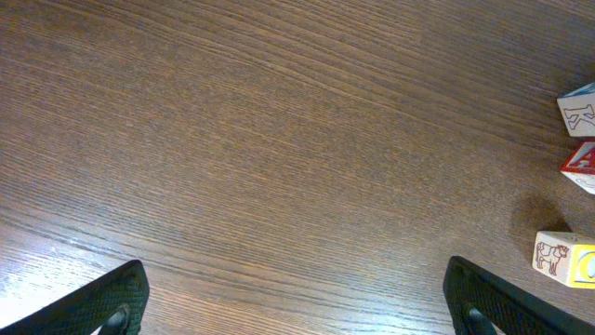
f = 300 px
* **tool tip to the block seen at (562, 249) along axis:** 9.1 cm
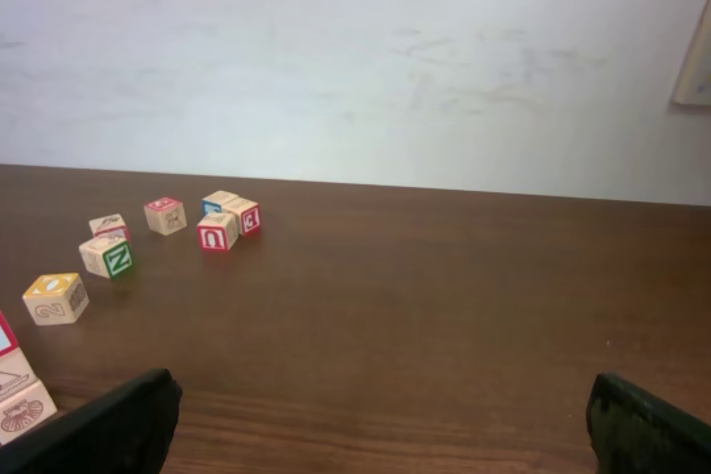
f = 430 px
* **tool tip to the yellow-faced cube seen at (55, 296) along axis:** 21.4 cm
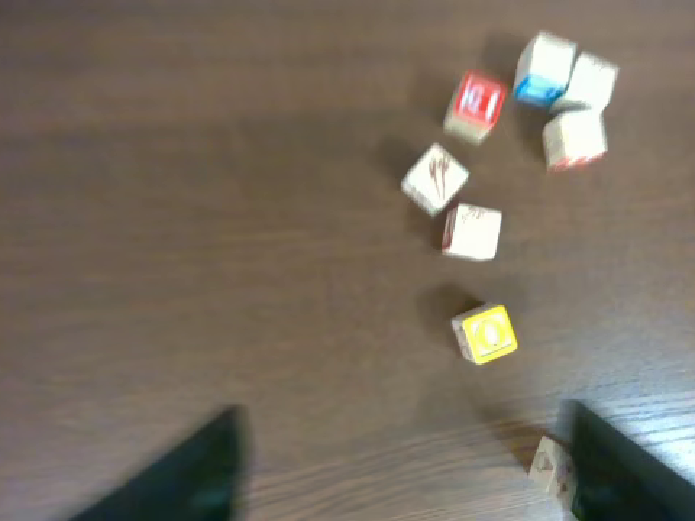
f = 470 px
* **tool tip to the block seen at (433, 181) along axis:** 22.6 cm
